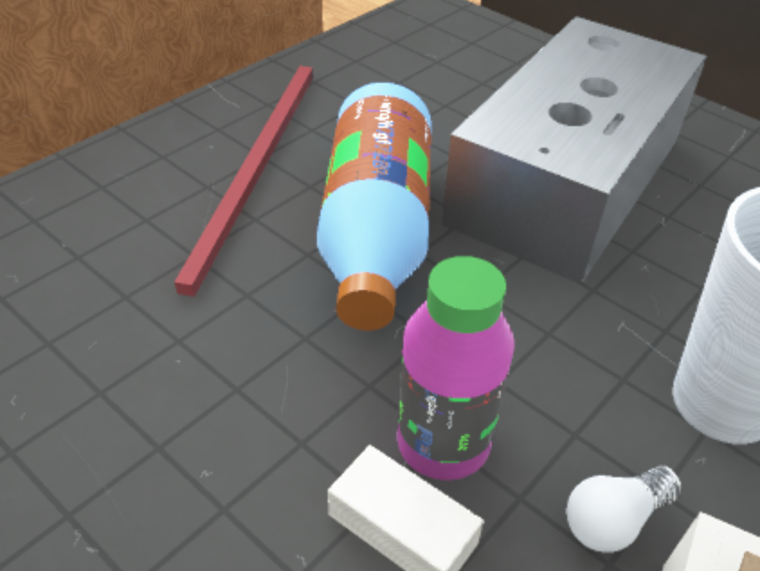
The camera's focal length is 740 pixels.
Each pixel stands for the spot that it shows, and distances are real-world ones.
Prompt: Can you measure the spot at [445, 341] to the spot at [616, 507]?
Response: about 4.0 inches

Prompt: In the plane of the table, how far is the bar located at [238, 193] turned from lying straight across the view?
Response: about 78°

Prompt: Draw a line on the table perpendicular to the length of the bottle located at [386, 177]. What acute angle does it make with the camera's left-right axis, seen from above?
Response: about 2°

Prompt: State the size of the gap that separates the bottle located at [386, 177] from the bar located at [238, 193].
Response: about 2.0 inches

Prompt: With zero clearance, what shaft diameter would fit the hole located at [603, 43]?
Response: about 0.9 inches

